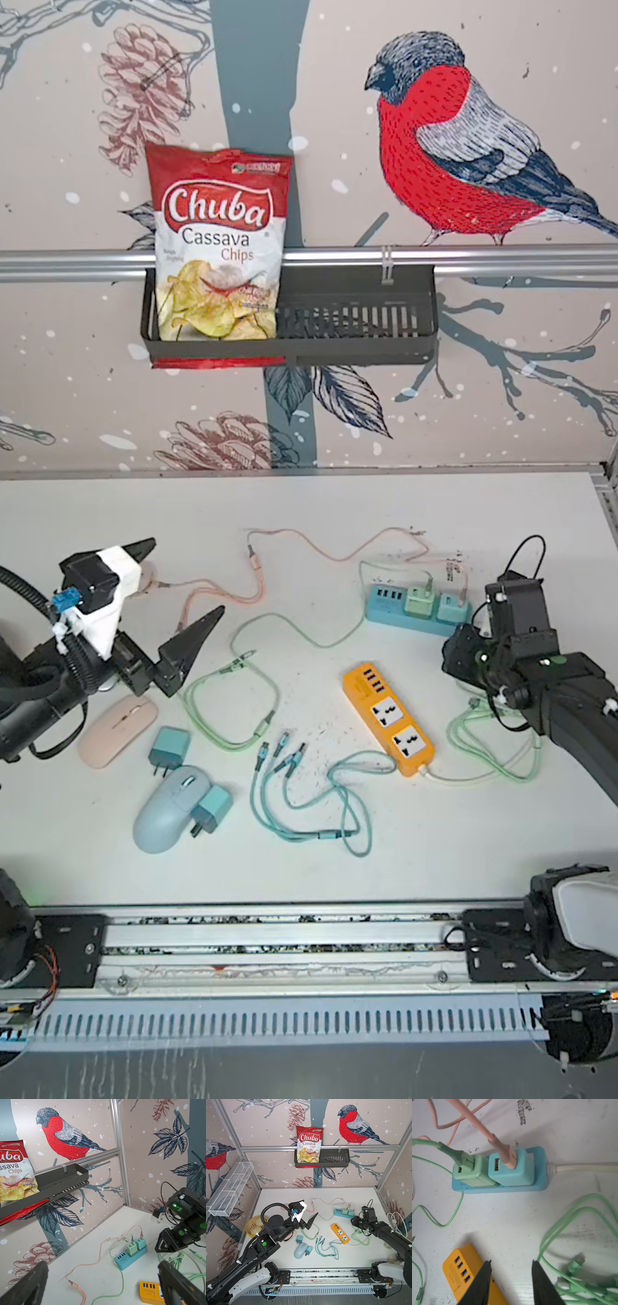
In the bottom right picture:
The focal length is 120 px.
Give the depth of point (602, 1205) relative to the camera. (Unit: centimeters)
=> Approx. 14.6 cm.
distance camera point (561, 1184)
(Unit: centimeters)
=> Approx. 16.5 cm.
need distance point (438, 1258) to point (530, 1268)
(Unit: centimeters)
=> Approx. 19.6 cm.
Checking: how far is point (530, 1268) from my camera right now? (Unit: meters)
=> Approx. 0.171 m.
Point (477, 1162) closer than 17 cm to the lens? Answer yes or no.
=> Yes.
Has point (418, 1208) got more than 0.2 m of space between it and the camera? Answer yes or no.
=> Yes.
